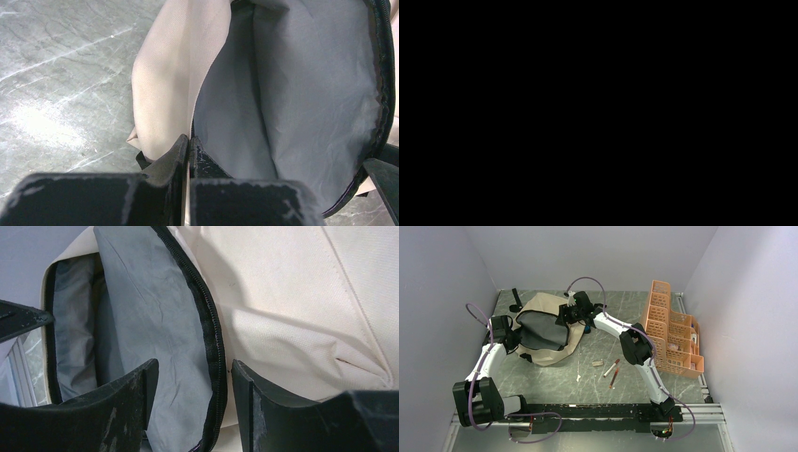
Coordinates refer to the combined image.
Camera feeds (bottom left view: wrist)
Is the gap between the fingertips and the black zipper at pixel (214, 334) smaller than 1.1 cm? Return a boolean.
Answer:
false
